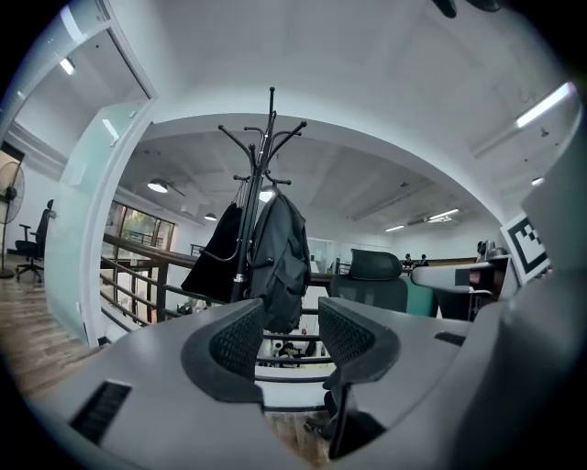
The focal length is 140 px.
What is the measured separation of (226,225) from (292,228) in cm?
22.7

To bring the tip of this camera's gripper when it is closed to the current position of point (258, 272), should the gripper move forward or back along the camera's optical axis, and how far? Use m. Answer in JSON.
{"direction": "forward", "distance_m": 0.270}

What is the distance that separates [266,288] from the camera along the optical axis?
13.33 inches

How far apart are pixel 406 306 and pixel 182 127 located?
2266 mm

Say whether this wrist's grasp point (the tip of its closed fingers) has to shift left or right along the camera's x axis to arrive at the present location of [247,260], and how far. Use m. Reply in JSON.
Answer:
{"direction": "left", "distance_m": 0.149}

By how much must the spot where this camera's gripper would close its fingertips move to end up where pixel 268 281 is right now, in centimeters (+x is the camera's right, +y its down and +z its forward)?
(-7.1, 7.4, 23.7)

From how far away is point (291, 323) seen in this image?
347mm

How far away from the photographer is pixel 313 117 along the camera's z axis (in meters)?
0.923

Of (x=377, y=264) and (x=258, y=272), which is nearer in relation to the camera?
(x=258, y=272)

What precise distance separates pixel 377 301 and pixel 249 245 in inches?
26.66

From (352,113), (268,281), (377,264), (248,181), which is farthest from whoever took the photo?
(352,113)

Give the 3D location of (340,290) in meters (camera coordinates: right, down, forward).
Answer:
(0.224, 0.269, 0.595)

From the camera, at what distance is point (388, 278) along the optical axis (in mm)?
655

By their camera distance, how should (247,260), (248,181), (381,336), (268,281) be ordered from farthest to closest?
(248,181) → (247,260) → (268,281) → (381,336)

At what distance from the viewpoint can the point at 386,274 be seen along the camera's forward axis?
65.8 cm

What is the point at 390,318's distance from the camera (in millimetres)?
63

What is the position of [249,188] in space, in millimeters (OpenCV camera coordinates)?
(-150, -155, 465)

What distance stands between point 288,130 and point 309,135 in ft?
0.620

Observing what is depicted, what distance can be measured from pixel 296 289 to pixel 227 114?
1.359 m

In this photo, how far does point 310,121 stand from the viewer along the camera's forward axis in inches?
36.78

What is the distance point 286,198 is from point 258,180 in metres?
0.123

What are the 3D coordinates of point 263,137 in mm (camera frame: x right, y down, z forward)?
(-120, -399, 506)

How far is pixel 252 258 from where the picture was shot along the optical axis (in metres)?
0.416

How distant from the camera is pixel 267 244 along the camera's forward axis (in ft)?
1.331

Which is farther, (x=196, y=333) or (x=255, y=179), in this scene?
(x=255, y=179)

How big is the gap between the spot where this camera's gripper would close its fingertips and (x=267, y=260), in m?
0.272

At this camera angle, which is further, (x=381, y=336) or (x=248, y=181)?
(x=248, y=181)
